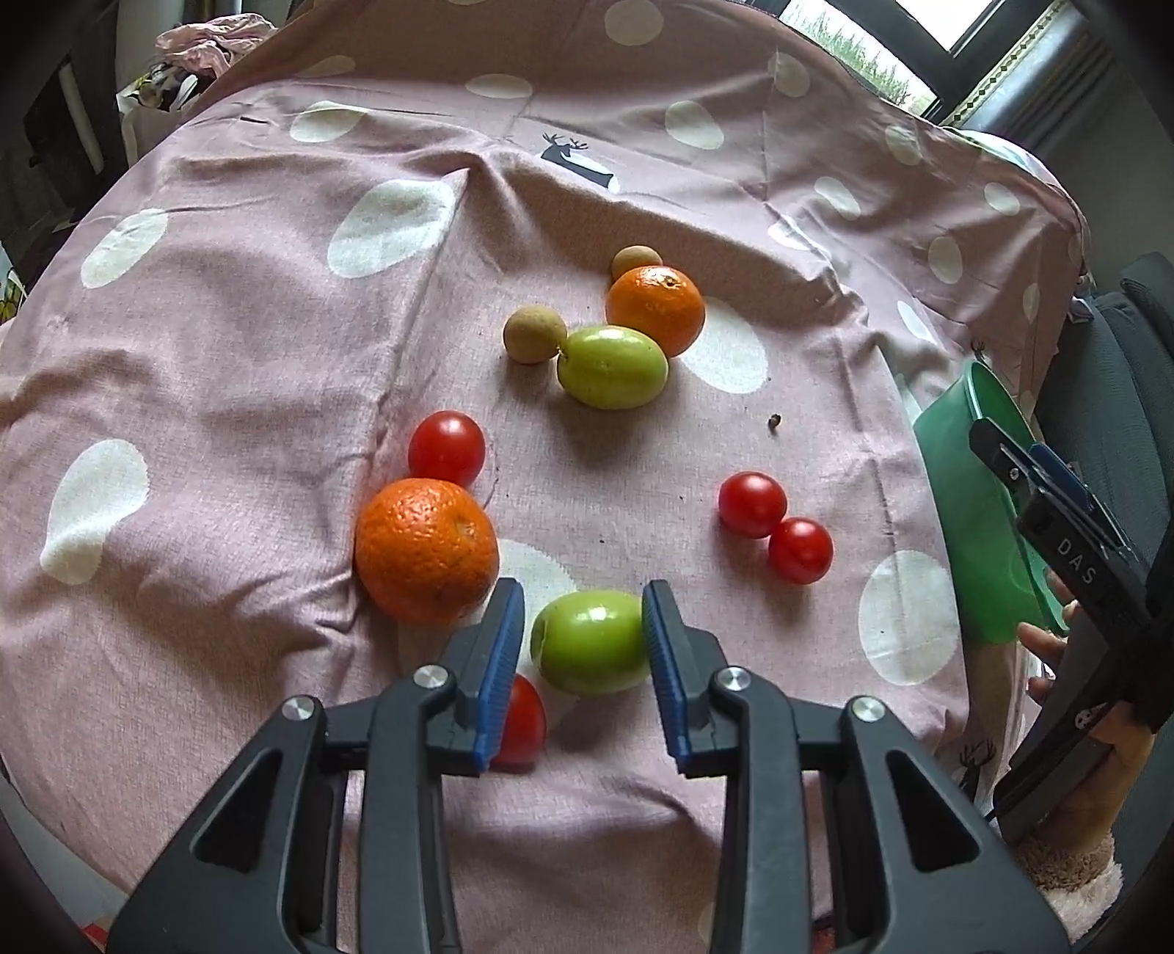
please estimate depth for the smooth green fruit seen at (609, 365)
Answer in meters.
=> 0.166 meters
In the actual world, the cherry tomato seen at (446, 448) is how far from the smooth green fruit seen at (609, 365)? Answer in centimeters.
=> 6.9 centimeters
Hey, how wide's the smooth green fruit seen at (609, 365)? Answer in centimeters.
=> 4.4 centimeters
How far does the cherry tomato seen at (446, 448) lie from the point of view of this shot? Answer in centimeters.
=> 13.6 centimeters
